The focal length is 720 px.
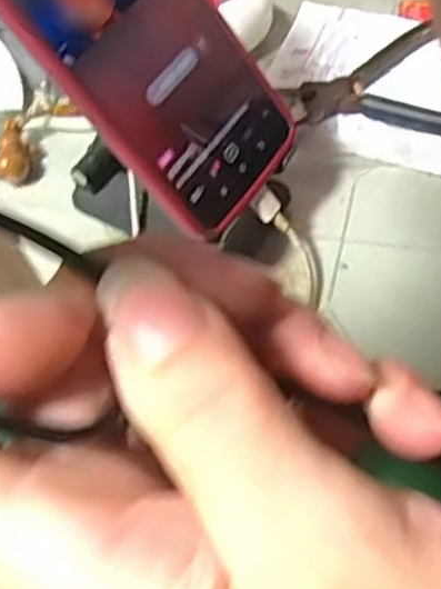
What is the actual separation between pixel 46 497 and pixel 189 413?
0.02m

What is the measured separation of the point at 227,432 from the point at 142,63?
246 mm

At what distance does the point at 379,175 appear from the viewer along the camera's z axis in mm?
390

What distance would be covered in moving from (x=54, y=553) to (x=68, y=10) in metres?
0.25

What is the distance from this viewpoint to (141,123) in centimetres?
31.2

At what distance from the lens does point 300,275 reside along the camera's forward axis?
365 millimetres

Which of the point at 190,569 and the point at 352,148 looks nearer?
the point at 190,569

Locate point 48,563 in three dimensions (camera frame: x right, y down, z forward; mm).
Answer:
(-23, 36, 97)

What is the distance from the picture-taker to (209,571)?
93mm

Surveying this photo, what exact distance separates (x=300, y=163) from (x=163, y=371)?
0.31m

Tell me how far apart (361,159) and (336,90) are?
0.04m

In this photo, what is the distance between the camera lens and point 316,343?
0.13 m

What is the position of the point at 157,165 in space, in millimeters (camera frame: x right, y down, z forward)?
(-26, -54, 315)

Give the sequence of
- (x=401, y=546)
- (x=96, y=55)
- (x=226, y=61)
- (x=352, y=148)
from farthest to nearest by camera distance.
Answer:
(x=352, y=148), (x=226, y=61), (x=96, y=55), (x=401, y=546)

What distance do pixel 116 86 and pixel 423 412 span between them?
0.734 ft

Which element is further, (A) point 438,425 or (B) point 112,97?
(B) point 112,97

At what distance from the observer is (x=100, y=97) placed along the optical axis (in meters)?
0.30

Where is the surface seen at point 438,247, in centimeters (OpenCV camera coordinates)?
(10.9, -2.3, 35.7)

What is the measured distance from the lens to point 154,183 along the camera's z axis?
0.32 meters

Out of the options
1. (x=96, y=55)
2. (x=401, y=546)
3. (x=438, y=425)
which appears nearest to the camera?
(x=401, y=546)

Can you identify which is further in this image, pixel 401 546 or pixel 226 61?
pixel 226 61

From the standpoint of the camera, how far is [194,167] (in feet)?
1.07

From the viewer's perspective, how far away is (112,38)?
306 mm
